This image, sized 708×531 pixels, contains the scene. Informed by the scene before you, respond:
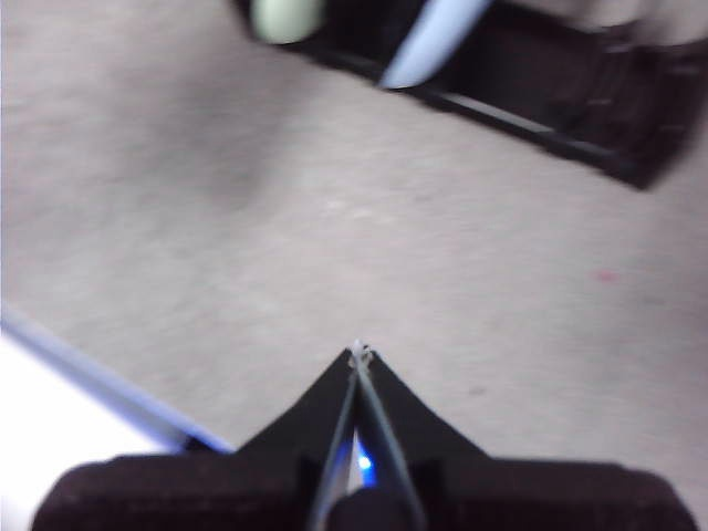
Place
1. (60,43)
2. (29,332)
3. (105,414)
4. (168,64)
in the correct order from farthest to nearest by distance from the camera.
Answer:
(60,43), (168,64), (29,332), (105,414)

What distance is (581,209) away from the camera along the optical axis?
40.9cm

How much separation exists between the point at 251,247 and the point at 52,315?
0.195 m

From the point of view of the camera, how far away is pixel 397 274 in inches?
16.51

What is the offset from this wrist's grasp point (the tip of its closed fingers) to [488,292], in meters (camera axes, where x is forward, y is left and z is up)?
(0.270, -0.102, 0.003)

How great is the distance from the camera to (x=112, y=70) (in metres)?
0.525

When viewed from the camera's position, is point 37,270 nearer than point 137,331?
No

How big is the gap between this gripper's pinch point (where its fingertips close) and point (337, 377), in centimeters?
2.5

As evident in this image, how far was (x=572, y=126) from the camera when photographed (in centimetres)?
40.2

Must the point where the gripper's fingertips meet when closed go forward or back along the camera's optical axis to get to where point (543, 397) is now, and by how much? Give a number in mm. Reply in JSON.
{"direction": "forward", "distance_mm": 243}

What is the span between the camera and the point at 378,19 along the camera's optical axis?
47.2 cm

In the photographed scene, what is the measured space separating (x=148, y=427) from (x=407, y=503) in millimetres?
405

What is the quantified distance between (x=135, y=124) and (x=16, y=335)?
229mm

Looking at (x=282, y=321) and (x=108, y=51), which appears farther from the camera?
(x=108, y=51)

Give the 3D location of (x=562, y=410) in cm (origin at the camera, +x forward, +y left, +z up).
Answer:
(37.2, -14.8, -10.9)

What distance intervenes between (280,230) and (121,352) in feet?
0.574

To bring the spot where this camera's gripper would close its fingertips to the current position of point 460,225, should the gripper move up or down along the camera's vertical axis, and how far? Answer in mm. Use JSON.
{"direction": "up", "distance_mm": 59}

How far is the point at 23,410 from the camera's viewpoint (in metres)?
0.439

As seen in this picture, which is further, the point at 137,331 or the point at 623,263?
the point at 137,331

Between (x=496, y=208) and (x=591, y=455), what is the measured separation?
7.92 inches

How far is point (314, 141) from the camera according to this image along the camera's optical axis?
1.524ft

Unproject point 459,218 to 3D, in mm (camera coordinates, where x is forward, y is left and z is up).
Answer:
(423, -82, 39)

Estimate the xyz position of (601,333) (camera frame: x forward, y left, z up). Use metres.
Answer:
(0.382, -0.182, -0.053)

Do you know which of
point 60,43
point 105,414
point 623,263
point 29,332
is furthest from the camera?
point 60,43

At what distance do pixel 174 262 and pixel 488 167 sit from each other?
293mm

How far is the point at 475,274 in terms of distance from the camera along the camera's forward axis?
40.9cm

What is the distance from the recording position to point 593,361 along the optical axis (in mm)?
378
